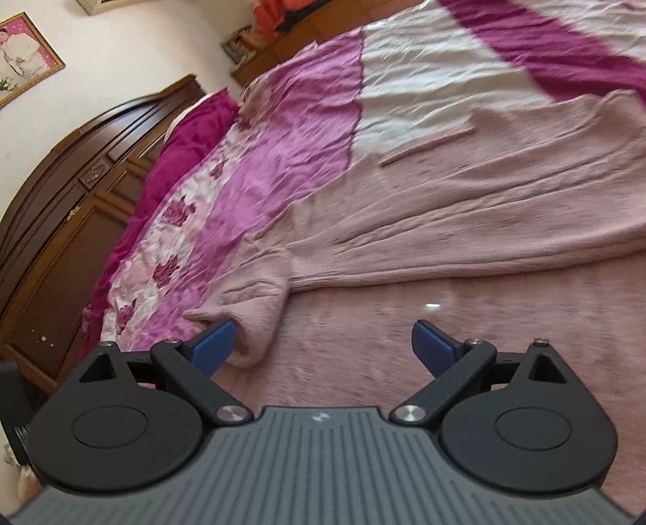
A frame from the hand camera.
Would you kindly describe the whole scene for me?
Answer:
A pink knitted garment lies on a bed covered in pink, magenta, white and floral fabric, with a dark wooden headboard on the left. A framed picture hangs on the pale wall, and some wooden furniture stands in the background. The dark gripper, with two blue-tipped fingers, is at the bottom of the view.
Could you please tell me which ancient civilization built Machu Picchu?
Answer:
Machu Picchu was built by the Inca civilization.
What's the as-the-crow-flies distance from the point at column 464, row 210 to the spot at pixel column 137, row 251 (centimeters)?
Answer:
Just about 78.4 centimeters.
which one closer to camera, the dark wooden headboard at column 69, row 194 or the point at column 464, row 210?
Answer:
That would be the point at column 464, row 210.
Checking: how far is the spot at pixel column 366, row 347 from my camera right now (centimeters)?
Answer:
Maybe 20.7 centimeters.
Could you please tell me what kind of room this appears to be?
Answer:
A bedroom
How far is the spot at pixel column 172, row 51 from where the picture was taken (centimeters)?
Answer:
Approximately 163.2 centimeters.
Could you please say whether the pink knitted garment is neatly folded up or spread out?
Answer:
Spread out
